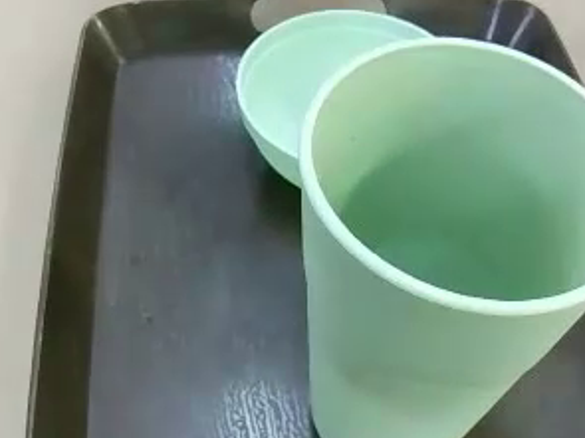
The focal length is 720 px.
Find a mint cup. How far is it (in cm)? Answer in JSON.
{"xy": [476, 189], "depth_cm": 22.7}
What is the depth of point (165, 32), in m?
0.42
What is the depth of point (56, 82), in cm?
41.0
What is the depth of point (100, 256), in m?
0.34
